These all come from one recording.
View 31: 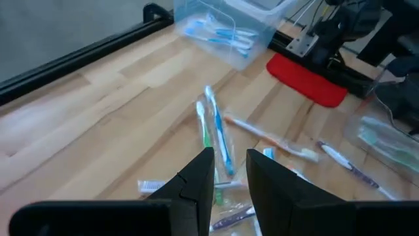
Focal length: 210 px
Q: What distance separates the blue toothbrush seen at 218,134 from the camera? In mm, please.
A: 367
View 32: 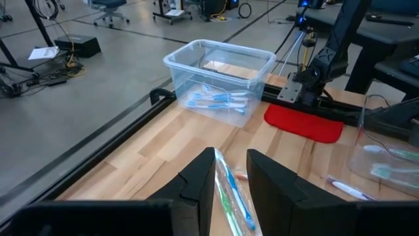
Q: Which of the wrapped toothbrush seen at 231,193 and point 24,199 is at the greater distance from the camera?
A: point 24,199
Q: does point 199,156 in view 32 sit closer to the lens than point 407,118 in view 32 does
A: Yes
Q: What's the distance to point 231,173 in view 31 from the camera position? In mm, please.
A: 332
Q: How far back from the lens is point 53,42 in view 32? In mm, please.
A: 2968
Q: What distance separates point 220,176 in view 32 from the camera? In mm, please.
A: 428
